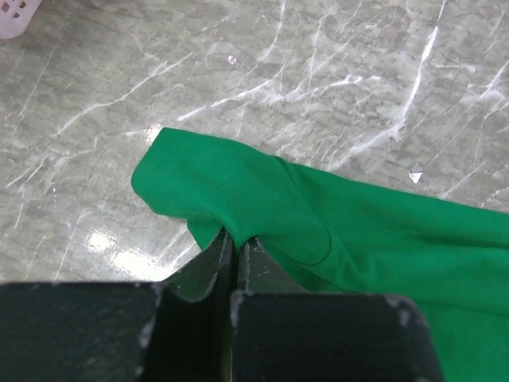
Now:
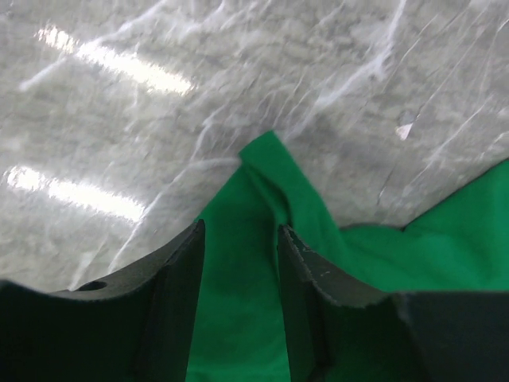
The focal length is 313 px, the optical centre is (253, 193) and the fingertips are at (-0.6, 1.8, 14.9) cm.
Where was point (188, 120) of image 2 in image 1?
[268, 149]
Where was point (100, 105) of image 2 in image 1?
[218, 133]
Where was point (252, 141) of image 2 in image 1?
[306, 167]
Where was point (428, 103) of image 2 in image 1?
[433, 160]
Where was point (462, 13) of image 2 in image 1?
[455, 105]
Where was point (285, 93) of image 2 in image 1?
[331, 141]
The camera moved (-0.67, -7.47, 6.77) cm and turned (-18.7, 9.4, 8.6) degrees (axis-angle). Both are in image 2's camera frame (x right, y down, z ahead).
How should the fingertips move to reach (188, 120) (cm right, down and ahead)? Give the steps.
Match in image 1: (268, 149)
Lens distortion: small
Corrected for the turn = (268, 149) rotated by (18.7, -9.4, -8.6) degrees = (199, 37)
Shift in y = 37 − 120 = -83 px
Pixels from centre = 37 − 193 = -156 px
Depth = (focal length × move down − pixels from centre × move ahead) / shift = (313 × (-7.47) − (-156) × 6.77) / (-83) = (-2338.11 − (-1056.12)) / (-83) = -1281.99 / (-83) = 15.4 cm
Right of the camera = (x − centre x) × depth / focal length = (188 − 253) × 15.4 / 313 = -3.2 cm
Down from the camera = (y − centre y) × depth / focal length = (120 − 193) × 15.4 / 313 = -3.6 cm
From the fingertips = (right, down, depth) − fingertips = (-3.2, -3.6, 15.4) − (-0.6, 1.8, 14.9) = (-2.6, -5.4, 0.5) cm
Would closing now pinch that exact spot? no
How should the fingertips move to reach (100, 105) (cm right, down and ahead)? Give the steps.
Match in image 1: (218, 133)
Lens distortion: small
Corrected for the turn = (218, 133) rotated by (18.7, -9.4, -8.6) degrees = (137, 23)
Shift in y = 23 − 105 = -82 px
Pixels from centre = 23 − 193 = -170 px
Depth = (focal length × move down − pixels from centre × move ahead) / shift = (313 × (-7.47) − (-170) × 6.77) / (-82) = (-2338.11 − (-1150.9)) / (-82) = -1187.21 / (-82) = 14.5 cm
Right of the camera = (x − centre x) × depth / focal length = (100 − 253) × 14.5 / 313 = -7.1 cm
Down from the camera = (y − centre y) × depth / focal length = (105 − 193) × 14.5 / 313 = -4.1 cm
From the fingertips = (right, down, depth) − fingertips = (-7.1, -4.1, 14.5) − (-0.6, 1.8, 14.9) = (-6.5, -5.9, -0.4) cm
Would closing now pinch that exact spot? no
